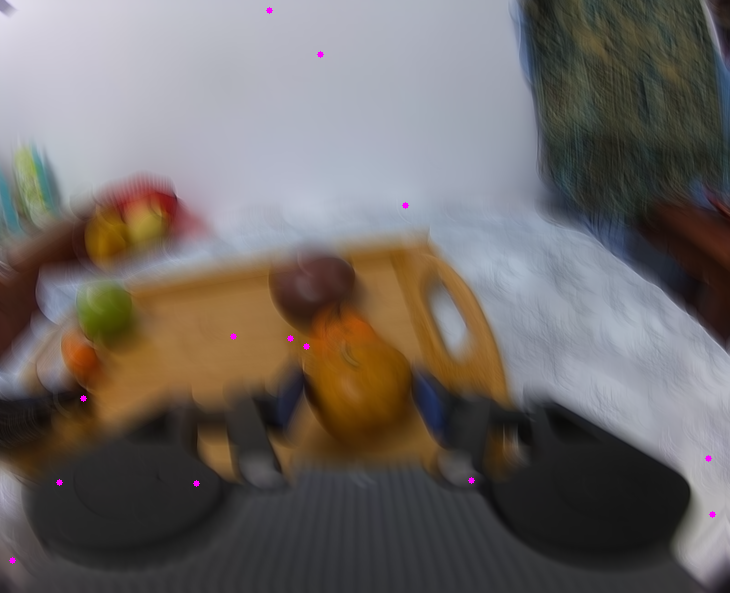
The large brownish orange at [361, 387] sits 125 millimetres from the camera.
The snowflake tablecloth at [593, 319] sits 230 millimetres from the camera.
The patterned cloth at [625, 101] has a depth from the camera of 409 millimetres.
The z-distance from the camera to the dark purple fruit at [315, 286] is 230 millimetres.
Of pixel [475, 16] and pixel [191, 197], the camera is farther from pixel [191, 197].
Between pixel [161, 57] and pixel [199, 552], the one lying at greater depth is pixel [161, 57].
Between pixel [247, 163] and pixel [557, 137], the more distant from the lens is pixel [247, 163].
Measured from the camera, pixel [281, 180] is 616 millimetres away.
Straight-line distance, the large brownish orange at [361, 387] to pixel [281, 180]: 571 millimetres.
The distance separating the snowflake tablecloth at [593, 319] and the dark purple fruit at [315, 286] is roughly 222 millimetres.
